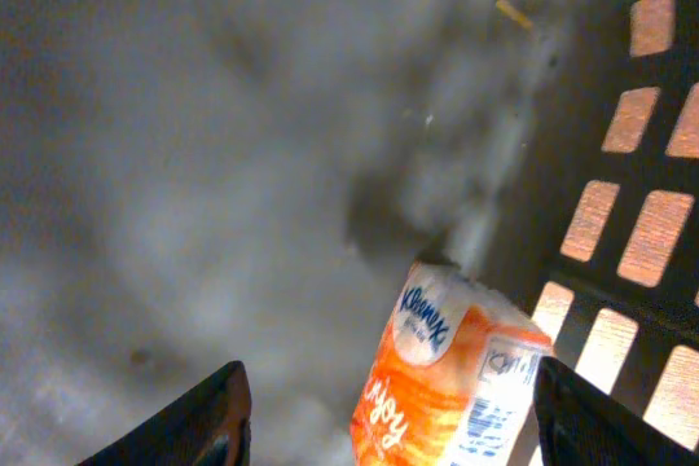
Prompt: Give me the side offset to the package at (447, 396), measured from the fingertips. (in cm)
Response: 1.5 cm to the right

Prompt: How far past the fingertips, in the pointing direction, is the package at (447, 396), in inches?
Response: roughly 0.6 in

